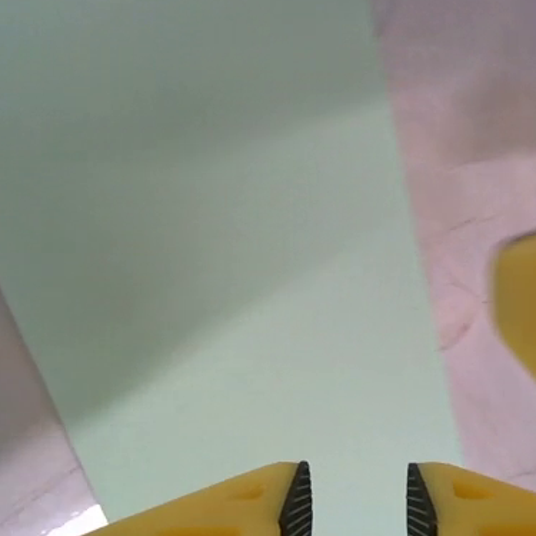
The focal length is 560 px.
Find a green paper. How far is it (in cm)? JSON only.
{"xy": [156, 110], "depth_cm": 10.9}
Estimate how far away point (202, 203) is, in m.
0.12
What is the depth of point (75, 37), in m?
0.10
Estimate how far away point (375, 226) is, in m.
0.14
